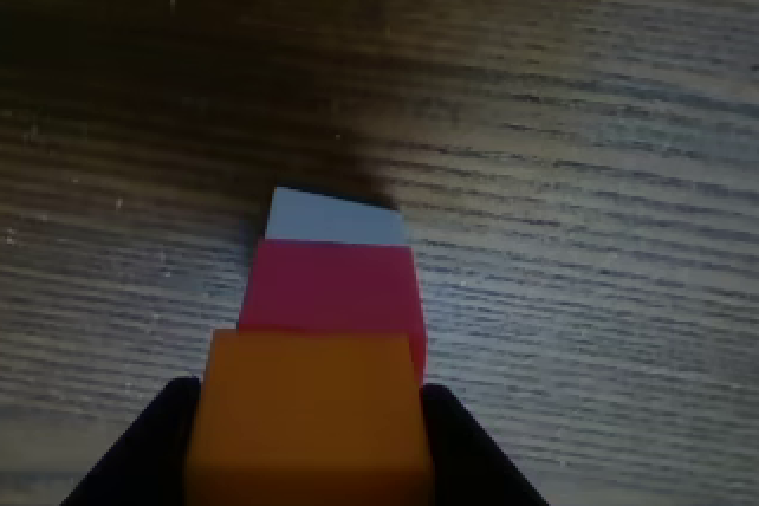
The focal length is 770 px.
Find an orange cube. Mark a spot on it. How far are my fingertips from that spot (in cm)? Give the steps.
Where the fingertips would meet: pixel (299, 429), depth ~ 9.6 cm
Orange cube: pixel (306, 476), depth ~ 8.0 cm
Forward = object depth - fingertip depth = 8.0 - 9.6 = -1.6 cm
Right of the fingertips ~ 0.1 cm
Down from the fingertips ~ -0.1 cm
Total distance = sqrt(forward**2 + right**2 + down**2) = sqrt((-1.6)**2 + 0.1**2 + (-0.1)**2) = 1.6 cm
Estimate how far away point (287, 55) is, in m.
0.14
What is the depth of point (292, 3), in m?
0.14
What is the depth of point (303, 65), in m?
0.14
